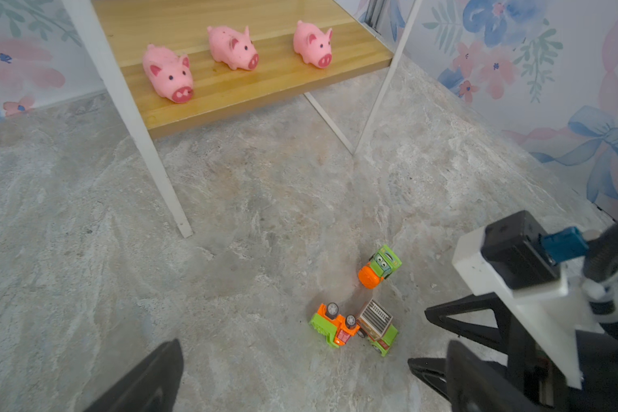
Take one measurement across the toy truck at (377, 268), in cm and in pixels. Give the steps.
Physical span ≈ 5.2 cm
Opposite edges: (362, 283), (394, 253)
Apparent span = √((394 − 362)² + (283 − 253)²) = 44 px
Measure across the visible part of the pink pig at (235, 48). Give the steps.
Physical span ≈ 4.2 cm
Opposite edges: (209, 48), (254, 48)
Apparent span = 254 − 209 = 45 px
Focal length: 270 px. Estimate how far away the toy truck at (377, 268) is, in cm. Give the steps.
Distance from the camera = focal length × physical span ÷ apparent span = 270 × 5.2 ÷ 44 = 31.9 cm
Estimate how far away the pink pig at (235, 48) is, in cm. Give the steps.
Distance from the camera = focal length × physical span ÷ apparent span = 270 × 4.2 ÷ 45 = 25.2 cm
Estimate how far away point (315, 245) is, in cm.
36.3
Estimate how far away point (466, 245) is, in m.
0.175
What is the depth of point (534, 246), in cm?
14.6
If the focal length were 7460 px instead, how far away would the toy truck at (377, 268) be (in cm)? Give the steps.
Distance from the camera = focal length × physical span ÷ apparent span = 7460 × 5.2 ÷ 44 = 881.6 cm
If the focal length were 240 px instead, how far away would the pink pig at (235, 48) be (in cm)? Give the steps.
Distance from the camera = focal length × physical span ÷ apparent span = 240 × 4.2 ÷ 45 = 22.4 cm
